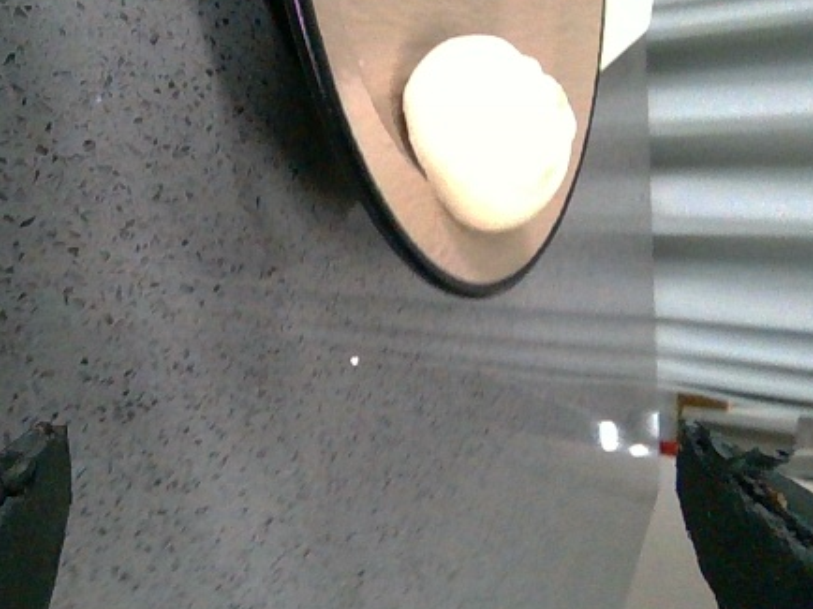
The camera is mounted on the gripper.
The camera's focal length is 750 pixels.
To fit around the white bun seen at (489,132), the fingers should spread 5.4cm.
